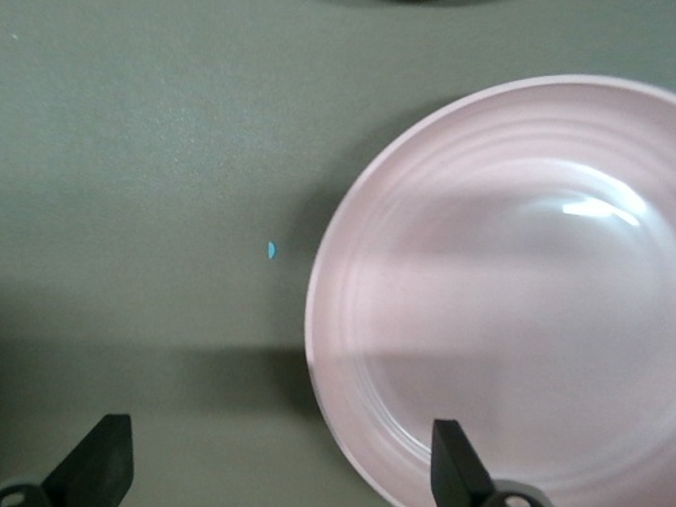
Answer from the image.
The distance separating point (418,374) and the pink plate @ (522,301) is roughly 2.2 inches.
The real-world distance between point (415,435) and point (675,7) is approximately 8.3 inches.
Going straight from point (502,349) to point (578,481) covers 3.0 inches.
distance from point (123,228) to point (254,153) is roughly 2.7 inches
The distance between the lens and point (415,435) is 9.3 inches.
